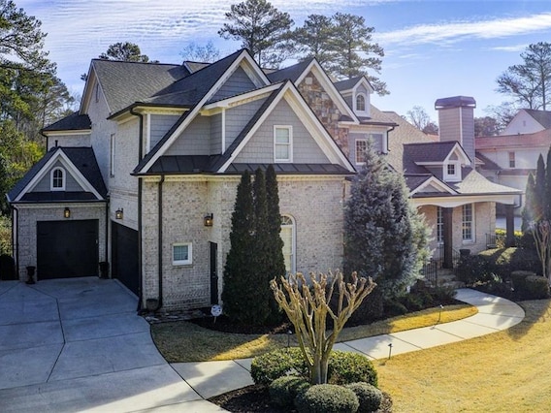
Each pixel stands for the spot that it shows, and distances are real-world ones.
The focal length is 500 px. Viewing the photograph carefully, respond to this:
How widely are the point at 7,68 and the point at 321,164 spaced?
20.8 meters

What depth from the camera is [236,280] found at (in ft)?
45.8

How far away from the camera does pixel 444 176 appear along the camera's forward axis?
921 inches

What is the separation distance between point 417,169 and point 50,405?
19.6 meters

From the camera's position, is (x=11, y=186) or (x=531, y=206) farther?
(x=11, y=186)

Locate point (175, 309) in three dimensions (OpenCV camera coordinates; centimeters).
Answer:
(-309, 317, 1529)

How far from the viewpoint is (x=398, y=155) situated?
2528 cm

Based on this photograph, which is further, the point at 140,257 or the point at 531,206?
the point at 531,206

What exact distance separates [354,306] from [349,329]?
5113 mm

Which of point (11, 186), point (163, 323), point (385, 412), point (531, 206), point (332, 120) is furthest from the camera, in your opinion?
point (11, 186)

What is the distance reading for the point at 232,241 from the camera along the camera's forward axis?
46.7ft

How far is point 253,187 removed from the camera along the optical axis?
46.8 ft

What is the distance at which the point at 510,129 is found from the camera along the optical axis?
53.7 meters

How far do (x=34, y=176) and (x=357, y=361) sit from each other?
15.0m

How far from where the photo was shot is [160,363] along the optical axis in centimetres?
1097

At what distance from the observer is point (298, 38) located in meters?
39.3

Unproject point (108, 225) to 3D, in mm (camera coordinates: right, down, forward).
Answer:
(-6771, 765, 20109)

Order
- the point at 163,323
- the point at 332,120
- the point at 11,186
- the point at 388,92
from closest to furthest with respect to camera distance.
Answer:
the point at 163,323
the point at 332,120
the point at 11,186
the point at 388,92

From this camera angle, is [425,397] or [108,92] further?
[108,92]

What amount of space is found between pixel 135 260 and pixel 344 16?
1205 inches

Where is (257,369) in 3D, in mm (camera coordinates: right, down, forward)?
(-338, 3068, 9364)

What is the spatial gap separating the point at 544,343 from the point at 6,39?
94.0ft

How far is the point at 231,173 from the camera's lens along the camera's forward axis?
14541mm
